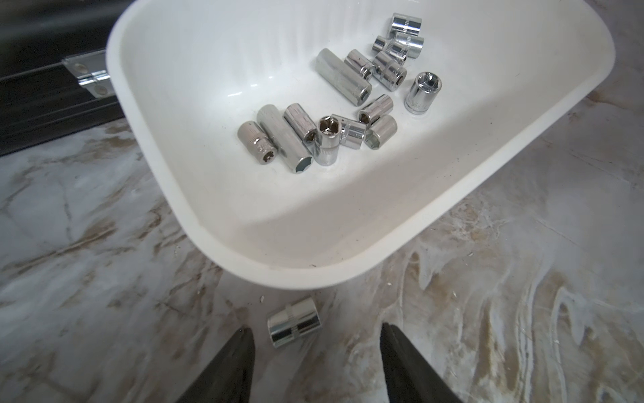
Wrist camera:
**Would the test x > width / 2 evaluate to true for the short chrome socket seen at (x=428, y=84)? Format: JSON**
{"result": "yes"}

**If one arm comes in from the left edge of the photo and another from the right, which arm is nearer to the white storage box seen at (x=204, y=60), right or left? Format: JSON**
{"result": "left"}

**If this photo were mirrored left to right, would the short chrome socket end up on the right half? Format: JSON**
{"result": "no"}

